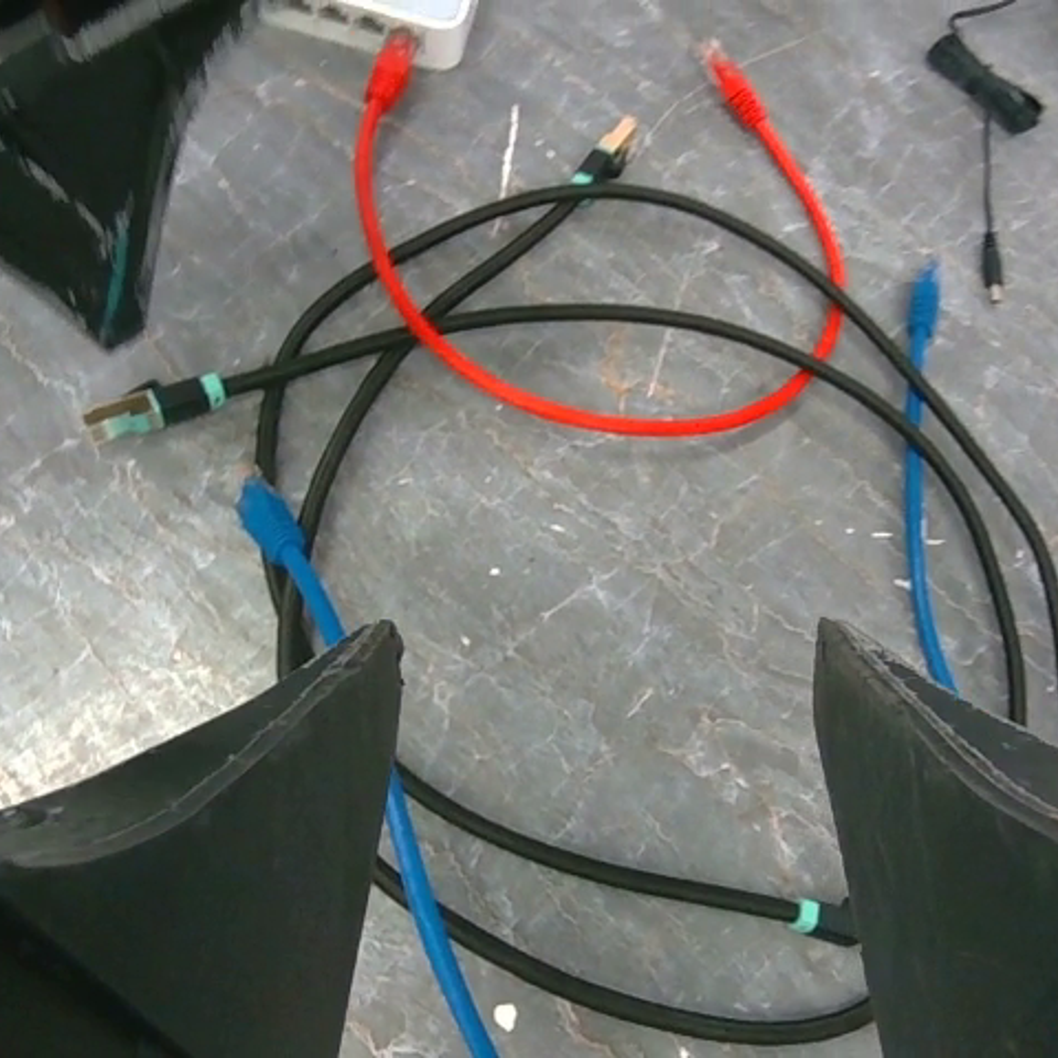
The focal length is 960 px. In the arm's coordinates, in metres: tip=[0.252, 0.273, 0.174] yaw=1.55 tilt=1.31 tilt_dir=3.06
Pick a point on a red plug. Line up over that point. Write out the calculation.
Red plug: pixel (389, 82)
Where the gripper would land: (493, 794)
Error right in the picture ~ -0.057 m
Error up in the picture ~ 0.270 m
Picture right, in the arm's axes = (cos(yaw), sin(yaw)) = (cos(1.55), sin(1.55)) = (0.021, 1.000)
Picture up, in the arm's axes = (-sin(yaw), cos(yaw)) = (-1.000, 0.021)
Move = error right * picture right + error up * picture up = -0.057 * (0.021, 1.000) + 0.270 * (-1.000, 0.021) = (-0.271, -0.051) m
Target = tip + move = (0.252, 0.273) + (-0.271, -0.051) = (-0.019, 0.222) m
Distance to move = sqrt((-0.271)**2 + (-0.051)**2) = 0.276 m
Lined up before moving (within 0.02 m)? 0.276 >= 0.02, so no
